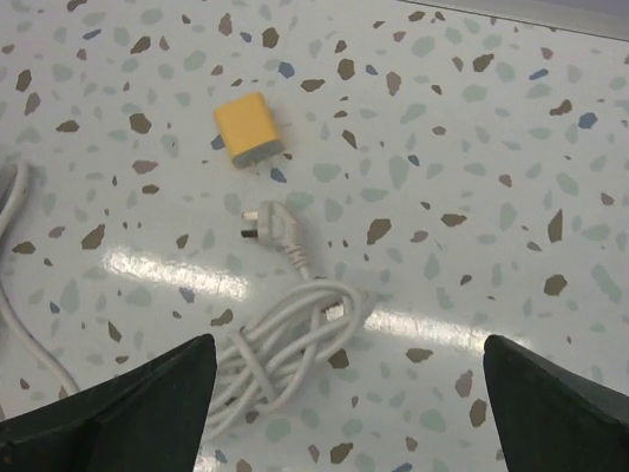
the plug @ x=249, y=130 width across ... 0.041 m
